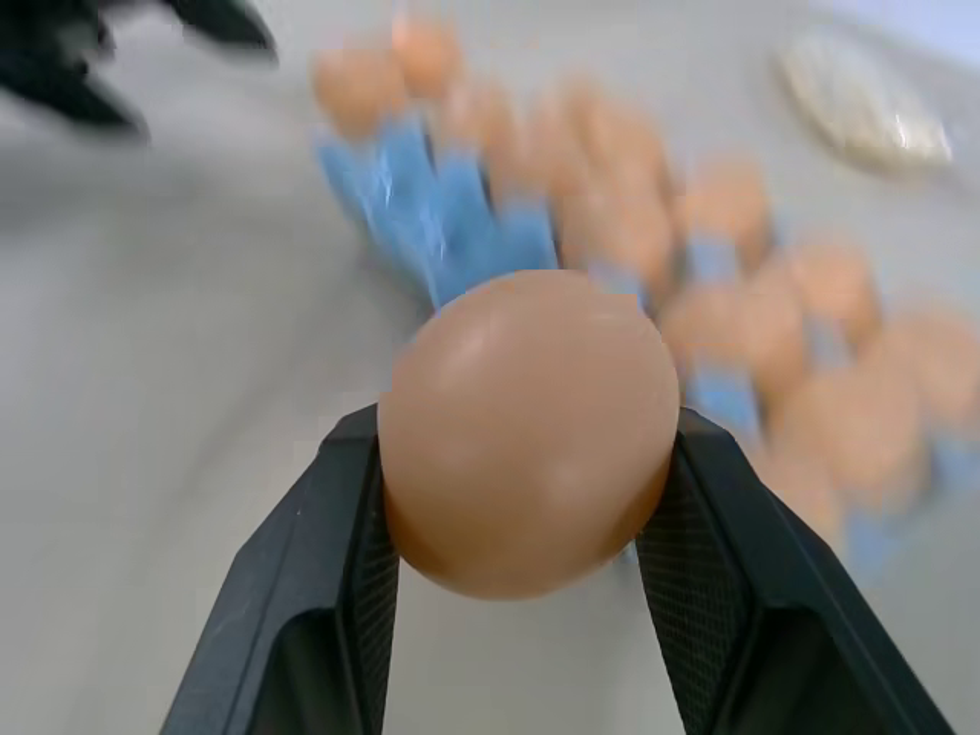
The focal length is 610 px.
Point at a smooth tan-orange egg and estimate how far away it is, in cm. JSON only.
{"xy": [529, 409], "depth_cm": 6.9}
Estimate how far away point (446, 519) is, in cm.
6.9
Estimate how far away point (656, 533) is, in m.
0.08
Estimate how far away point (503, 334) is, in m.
0.07
